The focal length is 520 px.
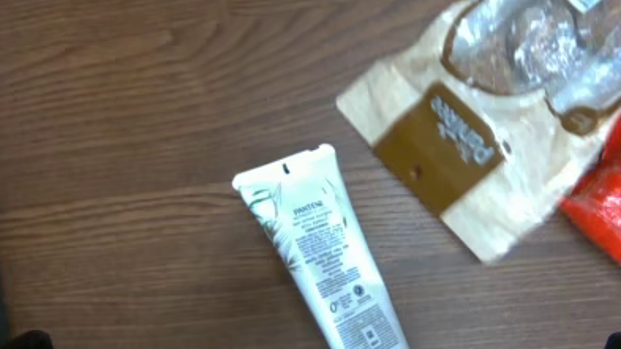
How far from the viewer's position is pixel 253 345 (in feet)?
1.205

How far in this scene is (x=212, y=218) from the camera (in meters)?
0.380

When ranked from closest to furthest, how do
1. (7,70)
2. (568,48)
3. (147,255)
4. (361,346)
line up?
1. (361,346)
2. (568,48)
3. (147,255)
4. (7,70)

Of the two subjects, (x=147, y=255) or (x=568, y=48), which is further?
(x=147, y=255)

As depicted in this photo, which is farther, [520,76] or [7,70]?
[7,70]

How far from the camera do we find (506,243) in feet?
1.134

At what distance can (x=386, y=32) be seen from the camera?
381 mm

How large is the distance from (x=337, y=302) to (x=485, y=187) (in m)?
0.132

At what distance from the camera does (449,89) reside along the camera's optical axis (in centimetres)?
35.7

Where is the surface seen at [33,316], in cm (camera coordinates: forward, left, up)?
(38.8, 20.8, -10.7)

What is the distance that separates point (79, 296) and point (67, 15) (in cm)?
22.0

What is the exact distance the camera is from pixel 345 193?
0.360 m

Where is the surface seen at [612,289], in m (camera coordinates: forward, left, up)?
(0.345, -0.207, -0.079)

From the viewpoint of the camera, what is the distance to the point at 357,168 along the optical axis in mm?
373

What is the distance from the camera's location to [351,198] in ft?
1.217

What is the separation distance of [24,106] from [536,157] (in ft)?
1.270

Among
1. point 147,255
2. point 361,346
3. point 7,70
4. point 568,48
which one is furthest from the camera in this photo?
point 7,70

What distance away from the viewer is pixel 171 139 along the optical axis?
1.281 feet

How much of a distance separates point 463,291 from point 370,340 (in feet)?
0.269

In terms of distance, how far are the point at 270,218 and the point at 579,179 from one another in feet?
0.685

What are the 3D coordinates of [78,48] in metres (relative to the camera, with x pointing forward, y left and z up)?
(0.407, 0.183, 0.099)

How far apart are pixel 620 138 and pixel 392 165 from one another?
15.3 centimetres

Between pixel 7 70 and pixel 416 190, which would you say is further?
pixel 7 70
